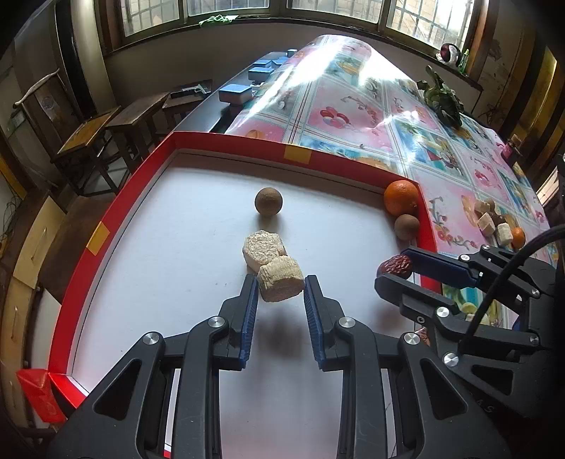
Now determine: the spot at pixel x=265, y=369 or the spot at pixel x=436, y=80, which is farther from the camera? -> the spot at pixel x=436, y=80
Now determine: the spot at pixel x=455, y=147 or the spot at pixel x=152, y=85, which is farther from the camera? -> the spot at pixel x=152, y=85
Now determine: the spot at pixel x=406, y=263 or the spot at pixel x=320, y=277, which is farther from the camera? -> the spot at pixel x=320, y=277
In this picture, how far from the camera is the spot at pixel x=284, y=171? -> 0.206m
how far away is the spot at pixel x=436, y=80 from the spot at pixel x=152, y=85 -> 1.672m
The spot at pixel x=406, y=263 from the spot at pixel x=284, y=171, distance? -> 0.138m
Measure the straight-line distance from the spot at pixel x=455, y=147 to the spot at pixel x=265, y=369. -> 0.469m
